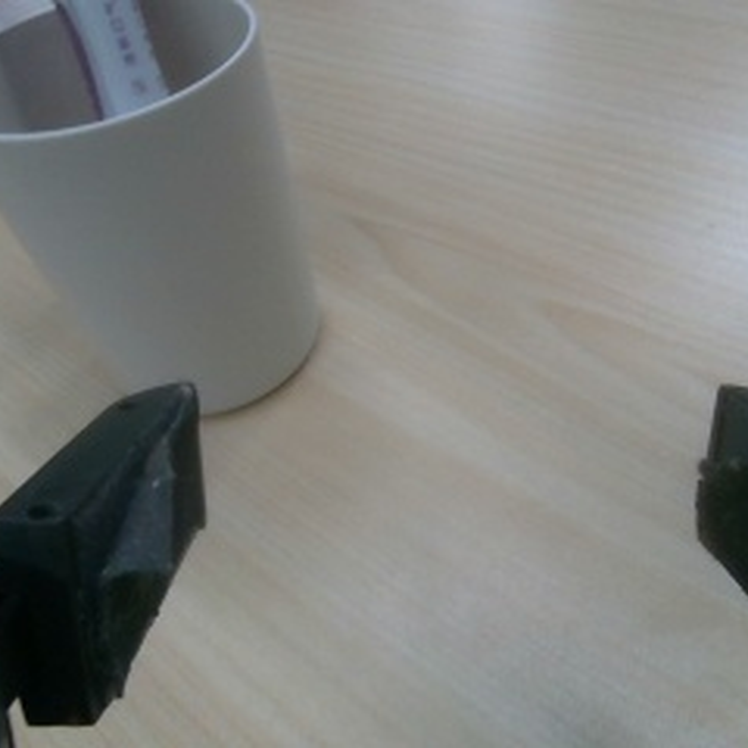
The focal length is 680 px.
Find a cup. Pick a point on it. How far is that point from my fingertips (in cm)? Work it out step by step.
Where the fingertips would meet: pixel (442, 413), depth ≈ 11.2 cm
Cup: pixel (144, 194), depth ≈ 15.0 cm
Forward = object depth - fingertip depth = 15.0 - 11.2 = 3.8 cm
Right of the fingertips ≈ -6.3 cm
Down from the fingertips ≈ -4.6 cm
Distance = √(forward² + right² + down²) = √(3.8² + (-6.3)² + (-4.6)²) = 8.7 cm
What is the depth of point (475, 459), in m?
0.187
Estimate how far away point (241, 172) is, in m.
0.162
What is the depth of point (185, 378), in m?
0.195
